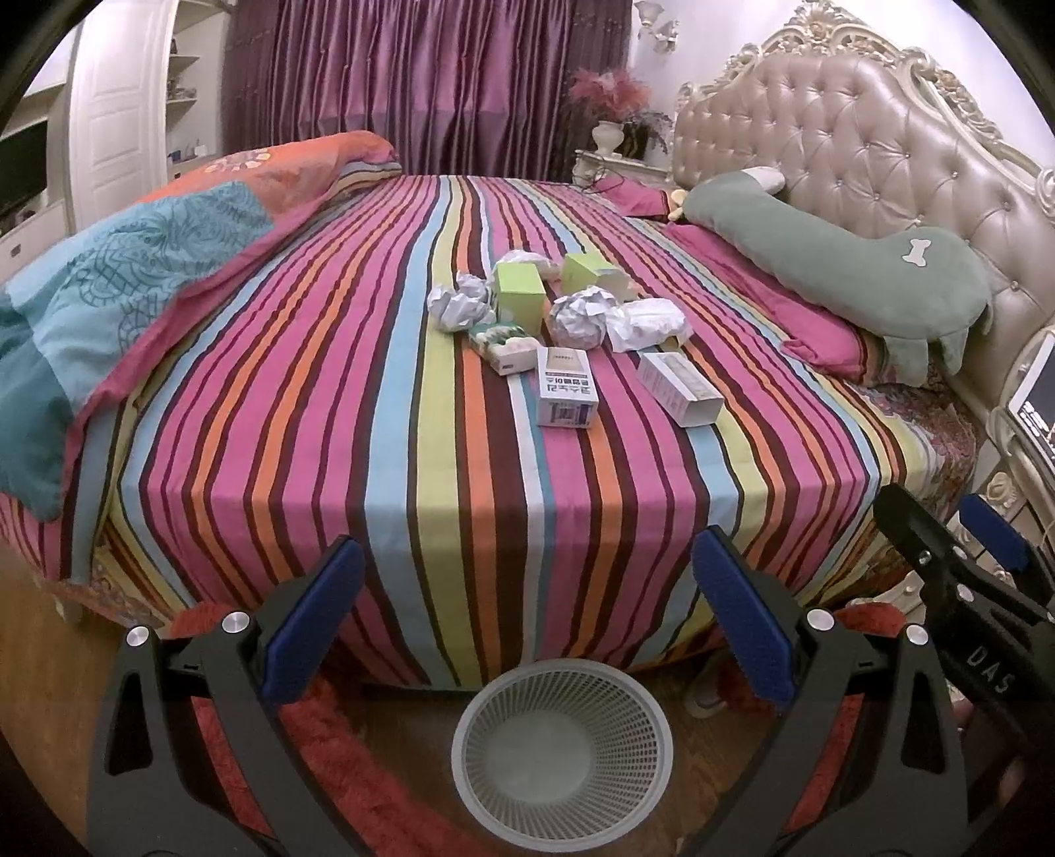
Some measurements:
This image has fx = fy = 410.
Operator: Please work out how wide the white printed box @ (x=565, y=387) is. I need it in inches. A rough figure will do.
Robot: about 2 in
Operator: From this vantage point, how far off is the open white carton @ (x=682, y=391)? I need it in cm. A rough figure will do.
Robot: about 34 cm
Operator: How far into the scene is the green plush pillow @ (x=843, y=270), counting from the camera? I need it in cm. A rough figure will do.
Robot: about 47 cm
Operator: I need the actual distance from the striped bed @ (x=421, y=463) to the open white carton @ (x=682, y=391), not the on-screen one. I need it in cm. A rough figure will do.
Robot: about 23 cm
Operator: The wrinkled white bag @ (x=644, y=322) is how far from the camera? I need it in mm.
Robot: about 442 mm
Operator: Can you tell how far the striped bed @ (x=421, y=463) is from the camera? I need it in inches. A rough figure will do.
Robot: about 12 in
